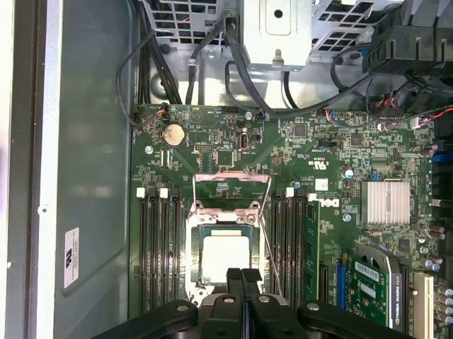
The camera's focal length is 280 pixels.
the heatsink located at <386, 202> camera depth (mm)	274
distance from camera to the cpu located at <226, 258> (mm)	264
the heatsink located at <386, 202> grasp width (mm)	48
